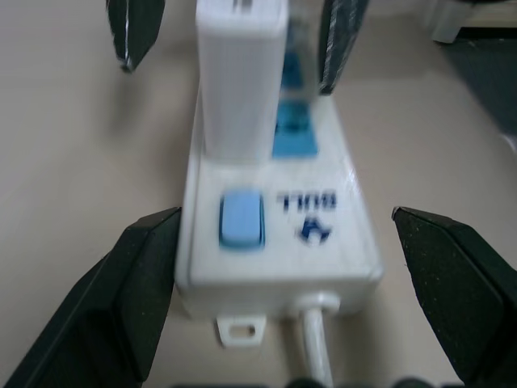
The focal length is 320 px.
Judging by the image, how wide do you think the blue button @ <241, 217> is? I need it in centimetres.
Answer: 1.2
